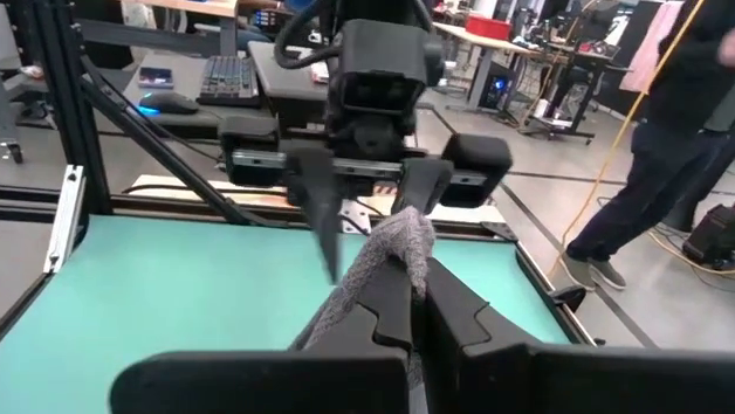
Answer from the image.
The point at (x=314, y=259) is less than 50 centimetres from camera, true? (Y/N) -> N
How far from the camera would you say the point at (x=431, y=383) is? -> 8 centimetres
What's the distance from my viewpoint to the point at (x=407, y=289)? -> 8 centimetres
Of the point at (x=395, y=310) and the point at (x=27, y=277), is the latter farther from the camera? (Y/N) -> Y
